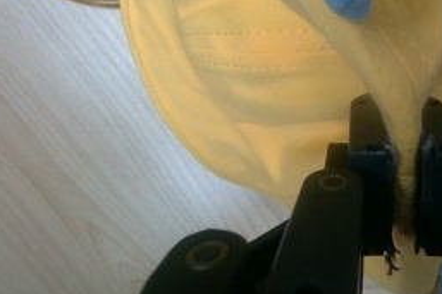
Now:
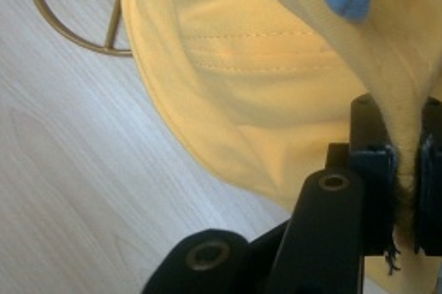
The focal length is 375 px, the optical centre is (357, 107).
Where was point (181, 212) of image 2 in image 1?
[168, 202]
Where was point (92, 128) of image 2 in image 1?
[58, 94]
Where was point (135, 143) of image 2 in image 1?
[112, 117]
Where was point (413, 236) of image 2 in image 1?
on the gripper
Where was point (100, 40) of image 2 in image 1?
out of view
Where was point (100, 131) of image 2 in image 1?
[69, 99]
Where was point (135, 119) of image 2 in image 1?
[112, 88]
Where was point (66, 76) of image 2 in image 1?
[22, 25]
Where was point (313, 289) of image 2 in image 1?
on the gripper
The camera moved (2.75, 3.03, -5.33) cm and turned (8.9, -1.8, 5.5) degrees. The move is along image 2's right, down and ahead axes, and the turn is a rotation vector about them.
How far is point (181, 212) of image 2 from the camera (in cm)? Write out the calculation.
In image 1: (168, 202)
Lens distortion: small
Corrected for the turn = (168, 202) rotated by (-8.9, 1.8, -5.5) degrees = (185, 283)
Parallax in y = 283 - 212 = 71 px
Pixels from centre = 283 - 107 = 176 px
Depth = (focal length · move down - pixels from centre · move ahead) / parallax = (375 · 3.03 - 176 · (-5.33)) / 71 = (1136.25 - (-938.08)) / 71 = 2074.33 / 71 = 29.2 cm
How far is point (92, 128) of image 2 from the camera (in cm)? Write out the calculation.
In image 1: (58, 94)
Lens distortion: small
Corrected for the turn = (58, 94) rotated by (-8.9, 1.8, -5.5) degrees = (76, 180)
Parallax in y = 180 - 128 = 52 px
Pixels from centre = 180 - 107 = 73 px
Depth = (focal length · move down - pixels from centre · move ahead) / parallax = (375 · 3.03 - 73 · (-5.33)) / 52 = (1136.25 - (-389.09)) / 52 = 1525.34 / 52 = 29.3 cm
